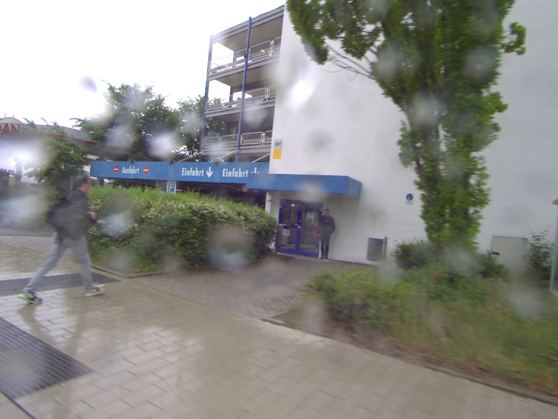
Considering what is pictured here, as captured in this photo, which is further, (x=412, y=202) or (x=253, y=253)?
(x=412, y=202)

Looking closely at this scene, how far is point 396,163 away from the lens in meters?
12.6

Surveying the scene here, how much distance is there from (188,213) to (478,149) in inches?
224

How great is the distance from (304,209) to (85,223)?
12.7 m

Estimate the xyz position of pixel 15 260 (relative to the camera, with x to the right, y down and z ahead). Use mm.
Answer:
(-5026, 942, 6807)

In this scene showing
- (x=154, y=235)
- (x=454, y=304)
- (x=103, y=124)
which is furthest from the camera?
(x=103, y=124)

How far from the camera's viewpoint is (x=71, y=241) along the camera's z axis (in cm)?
470

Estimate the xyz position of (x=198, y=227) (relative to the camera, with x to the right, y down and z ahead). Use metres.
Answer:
(-1.82, 0.40, 8.07)

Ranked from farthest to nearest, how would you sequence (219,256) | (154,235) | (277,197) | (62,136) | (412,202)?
1. (62,136)
2. (277,197)
3. (412,202)
4. (219,256)
5. (154,235)

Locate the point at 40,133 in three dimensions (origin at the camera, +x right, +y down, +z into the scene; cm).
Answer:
(-1507, -461, 2284)

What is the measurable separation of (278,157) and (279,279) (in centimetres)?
796

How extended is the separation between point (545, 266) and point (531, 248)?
0.61m

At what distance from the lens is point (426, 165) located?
656 centimetres

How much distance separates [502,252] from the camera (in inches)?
414

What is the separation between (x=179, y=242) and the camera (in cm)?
764

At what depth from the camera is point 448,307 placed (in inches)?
202

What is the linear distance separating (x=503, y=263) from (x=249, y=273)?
7599mm

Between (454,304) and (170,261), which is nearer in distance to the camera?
(454,304)

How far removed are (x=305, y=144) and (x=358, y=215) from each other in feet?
11.7

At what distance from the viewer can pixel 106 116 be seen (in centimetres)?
2697

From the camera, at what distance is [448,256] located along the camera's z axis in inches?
241

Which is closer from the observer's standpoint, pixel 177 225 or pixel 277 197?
pixel 177 225

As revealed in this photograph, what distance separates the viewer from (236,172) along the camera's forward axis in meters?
17.6
